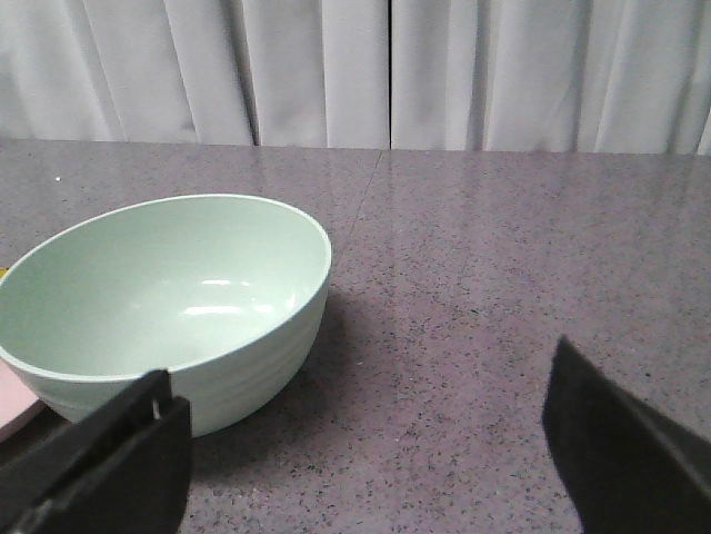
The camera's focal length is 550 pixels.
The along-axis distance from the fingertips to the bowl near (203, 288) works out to 29.1 cm.
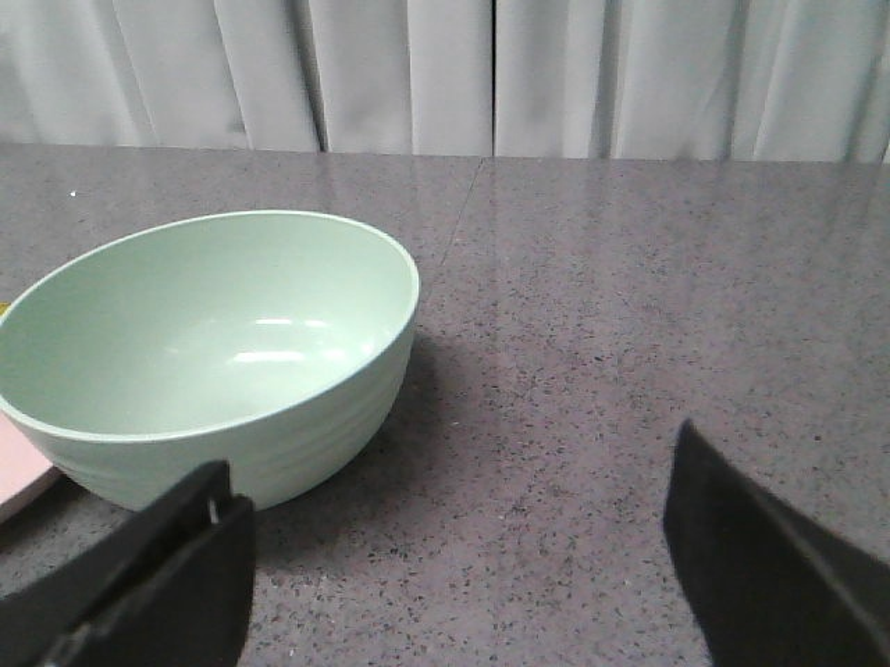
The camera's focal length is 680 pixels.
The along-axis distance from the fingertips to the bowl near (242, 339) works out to 29.1 cm.
